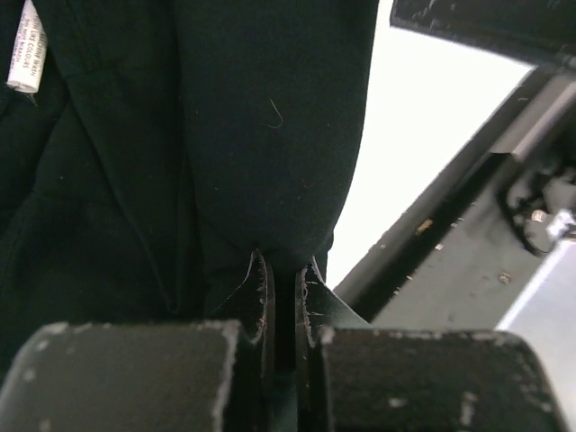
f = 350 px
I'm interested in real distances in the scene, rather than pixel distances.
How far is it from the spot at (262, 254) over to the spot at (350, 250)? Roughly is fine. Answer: 9 cm.
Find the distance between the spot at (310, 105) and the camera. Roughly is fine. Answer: 15 cm.
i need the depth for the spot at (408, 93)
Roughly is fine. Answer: 21 cm.
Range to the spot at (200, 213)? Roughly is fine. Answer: 16 cm.
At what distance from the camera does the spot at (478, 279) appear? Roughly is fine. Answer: 28 cm.
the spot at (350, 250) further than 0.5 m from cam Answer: No.
